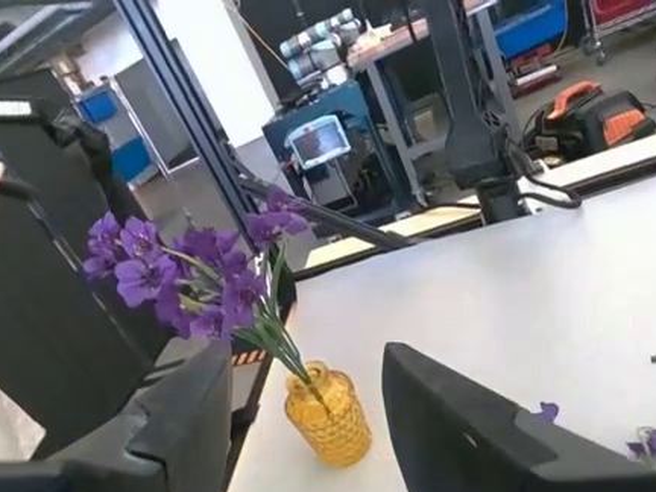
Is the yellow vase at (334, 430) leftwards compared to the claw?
No

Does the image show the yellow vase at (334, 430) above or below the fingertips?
Below

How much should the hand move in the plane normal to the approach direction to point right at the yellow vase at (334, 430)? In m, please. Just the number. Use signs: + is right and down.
0.058, 0.261

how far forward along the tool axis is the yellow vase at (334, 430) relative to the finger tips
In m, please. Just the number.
0.308

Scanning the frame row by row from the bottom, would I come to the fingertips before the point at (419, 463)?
No

